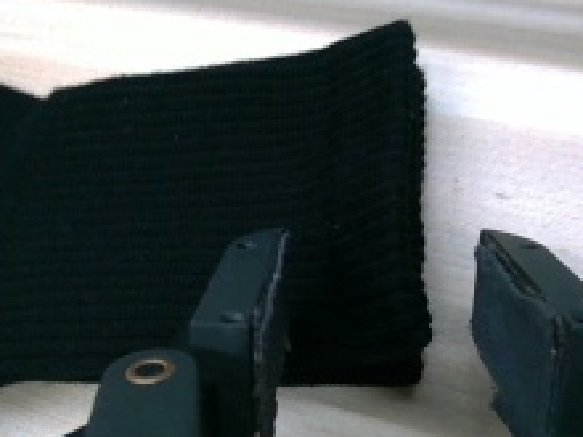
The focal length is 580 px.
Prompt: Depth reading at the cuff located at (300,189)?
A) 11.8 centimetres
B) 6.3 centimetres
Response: A

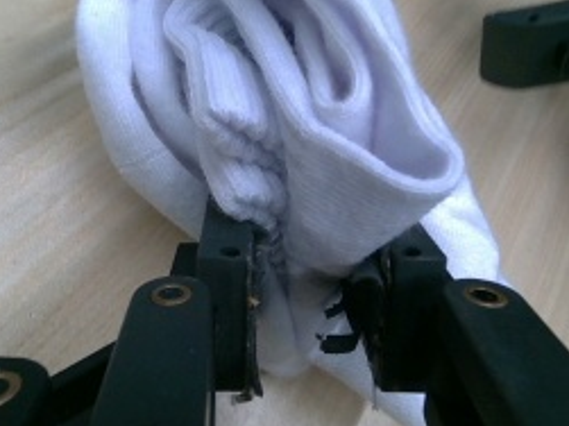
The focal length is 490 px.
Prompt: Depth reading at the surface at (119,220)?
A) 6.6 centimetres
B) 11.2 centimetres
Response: B

